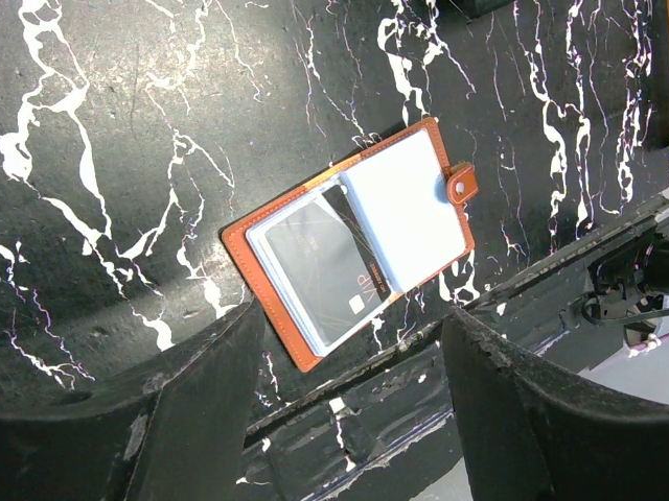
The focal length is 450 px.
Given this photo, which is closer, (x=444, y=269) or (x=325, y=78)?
(x=325, y=78)

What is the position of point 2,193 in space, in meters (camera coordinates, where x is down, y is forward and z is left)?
(-0.025, 0.207, 0.148)

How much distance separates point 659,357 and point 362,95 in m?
0.514

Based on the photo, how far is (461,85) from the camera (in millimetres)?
323

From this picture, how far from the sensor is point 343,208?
0.903 ft

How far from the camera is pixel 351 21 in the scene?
27.5cm

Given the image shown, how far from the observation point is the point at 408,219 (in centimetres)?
29.8

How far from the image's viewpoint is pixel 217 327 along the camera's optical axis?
0.387 ft

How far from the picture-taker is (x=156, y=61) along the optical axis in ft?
0.750

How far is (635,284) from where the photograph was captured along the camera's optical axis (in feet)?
1.492

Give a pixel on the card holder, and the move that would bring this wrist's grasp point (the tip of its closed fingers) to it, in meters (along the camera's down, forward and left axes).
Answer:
(404, 214), offset (-0.043, 0.147, -0.041)

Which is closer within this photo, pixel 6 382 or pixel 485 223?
pixel 6 382

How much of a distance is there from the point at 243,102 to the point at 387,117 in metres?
0.096

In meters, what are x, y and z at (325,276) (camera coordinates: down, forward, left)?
(0.016, 0.277, 0.005)

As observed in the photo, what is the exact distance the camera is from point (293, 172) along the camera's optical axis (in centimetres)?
27.1

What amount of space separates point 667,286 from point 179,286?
18.21 inches

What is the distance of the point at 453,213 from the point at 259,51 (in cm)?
16.2
